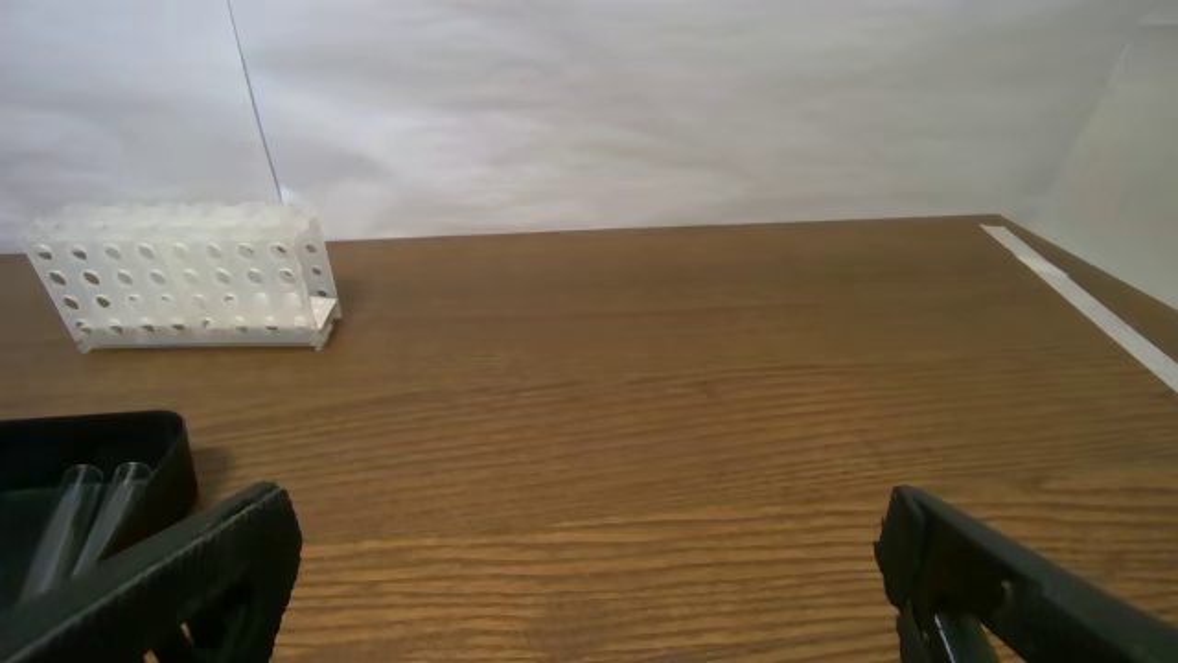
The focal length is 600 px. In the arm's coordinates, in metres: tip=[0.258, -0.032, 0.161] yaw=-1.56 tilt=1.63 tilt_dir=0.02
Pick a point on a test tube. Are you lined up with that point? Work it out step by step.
Test tube: pixel (80, 490)
Going straight down, the gripper lands: below the image
Error right in the image ~ -0.282 m
Error up in the image ~ 0.140 m
Image right, in the arm's axes = (cos(yaw), sin(yaw)) = (cos(-1.56), sin(-1.56)) = (0.011, -1.000)
Image up, in the arm's axes = (-sin(yaw), cos(yaw)) = (1.000, 0.011)
Move = error right * image right + error up * image up = -0.282 * (0.011, -1.000) + 0.140 * (1.000, 0.011) = (0.137, 0.284) m
Goal = tip + move = (0.258, -0.032) + (0.137, 0.284) = (0.395, 0.252) m
Length of the move = sqrt(0.137**2 + 0.284**2) = 0.315 m
Lined up (within 0.02 m)? 0.315 >= 0.02, so no
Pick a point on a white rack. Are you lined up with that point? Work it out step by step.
White rack: pixel (166, 275)
Going straight down, the gripper lands: below the image
Error right in the image ~ -0.314 m
Error up in the image ~ 0.285 m
Image right, in the arm's axes = (cos(yaw), sin(yaw)) = (cos(-1.56), sin(-1.56)) = (0.011, -1.000)
Image up, in the arm's axes = (-sin(yaw), cos(yaw)) = (1.000, 0.011)
Move = error right * image right + error up * image up = -0.314 * (0.011, -1.000) + 0.285 * (1.000, 0.011) = (0.282, 0.317) m
Goal = tip + move = (0.258, -0.032) + (0.282, 0.317) = (0.540, 0.285) m
Length of the move = sqrt(0.282**2 + 0.317**2) = 0.424 m
Lined up (within 0.02 m)? 0.424 >= 0.02, so no
